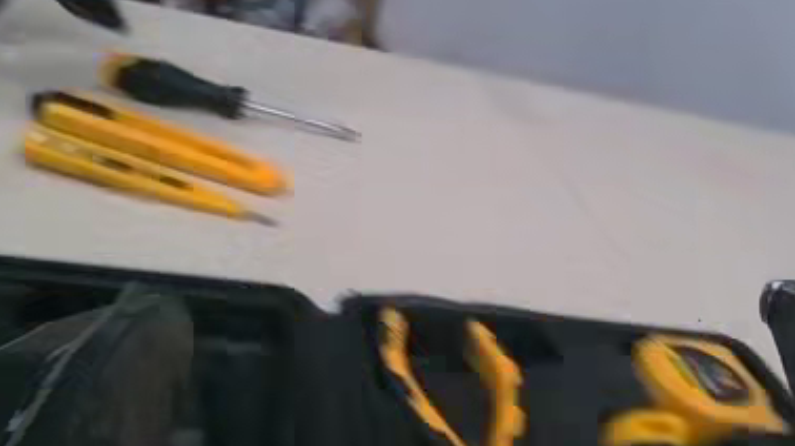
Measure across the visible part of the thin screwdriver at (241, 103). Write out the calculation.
Actual size ≈ 15.9 cm
Opposite edges: (104, 69), (359, 133)
Apparent size = sqrt((359 - 104)^2 + (133 - 69)^2) = 263 px
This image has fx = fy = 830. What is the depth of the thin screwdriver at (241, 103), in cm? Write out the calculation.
Distance from the camera = focal length * actual size / apparent size = 830 * 15.9 / 263 = 50.2 cm
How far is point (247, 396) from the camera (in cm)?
26.5
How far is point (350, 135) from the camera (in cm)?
53.4
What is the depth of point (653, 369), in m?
0.320
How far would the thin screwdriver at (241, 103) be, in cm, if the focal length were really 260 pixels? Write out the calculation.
Distance from the camera = focal length * actual size / apparent size = 260 * 15.9 / 263 = 15.7 cm
